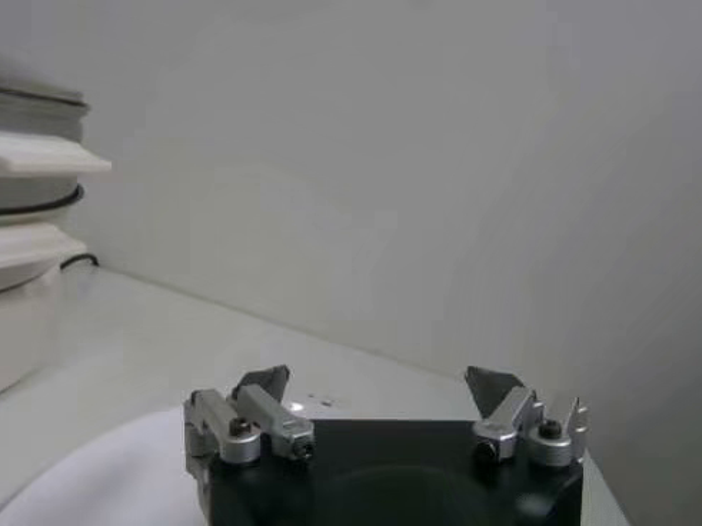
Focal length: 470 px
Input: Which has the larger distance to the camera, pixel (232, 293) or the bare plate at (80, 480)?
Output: Pixel (232, 293)
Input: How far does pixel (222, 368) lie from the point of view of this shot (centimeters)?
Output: 47.2 cm
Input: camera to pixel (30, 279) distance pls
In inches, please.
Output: 13.7 in
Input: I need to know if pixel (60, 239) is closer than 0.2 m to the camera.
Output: No
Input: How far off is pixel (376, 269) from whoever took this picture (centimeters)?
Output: 57.9 cm
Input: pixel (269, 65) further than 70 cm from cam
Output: No
